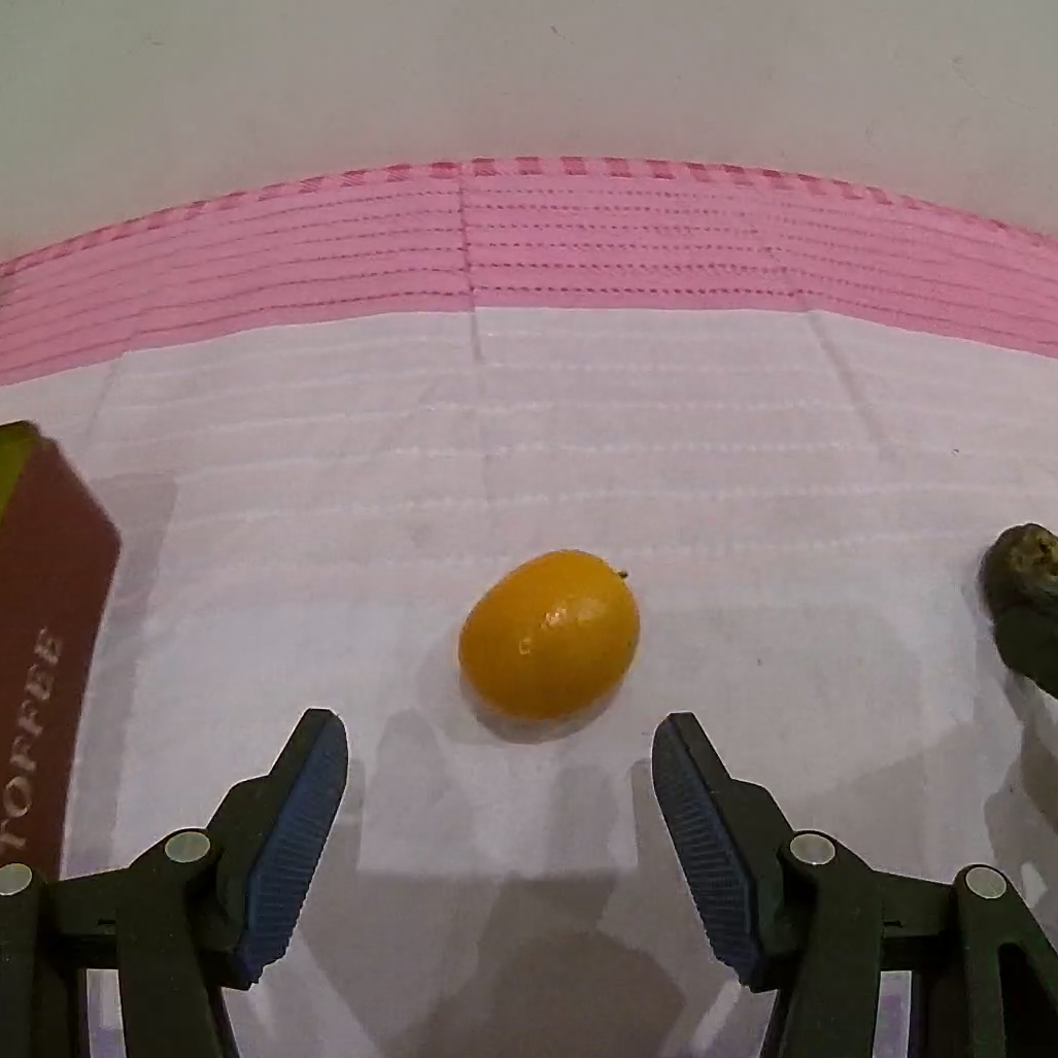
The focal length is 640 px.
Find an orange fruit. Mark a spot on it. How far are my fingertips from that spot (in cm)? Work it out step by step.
Where the fingertips would meet: at (496, 721), depth ~ 13.1 cm
Orange fruit: at (547, 642), depth ~ 13.0 cm
Forward = object depth - fingertip depth = 13.0 - 13.1 = -0.1 cm
Right of the fingertips ~ 1.1 cm
Down from the fingertips ~ -1.7 cm
Total distance = sqrt(forward**2 + right**2 + down**2) = sqrt((-0.1)**2 + 1.1**2 + (-1.7)**2) = 2.0 cm
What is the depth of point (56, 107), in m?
0.245
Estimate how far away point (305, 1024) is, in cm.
10.7
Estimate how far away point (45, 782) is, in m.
0.127
